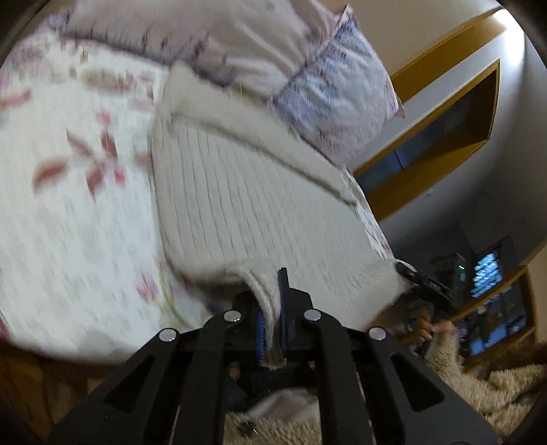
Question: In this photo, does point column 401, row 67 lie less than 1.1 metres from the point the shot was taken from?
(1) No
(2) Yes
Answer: 2

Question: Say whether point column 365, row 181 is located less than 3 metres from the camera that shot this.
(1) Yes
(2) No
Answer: 1

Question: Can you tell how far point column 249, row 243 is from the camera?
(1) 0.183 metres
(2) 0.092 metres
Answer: 1

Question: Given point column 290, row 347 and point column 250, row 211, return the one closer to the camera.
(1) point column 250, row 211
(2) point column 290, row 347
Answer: 2

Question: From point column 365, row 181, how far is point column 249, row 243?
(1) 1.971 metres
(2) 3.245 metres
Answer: 1

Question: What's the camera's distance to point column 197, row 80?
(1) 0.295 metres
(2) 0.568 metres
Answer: 1

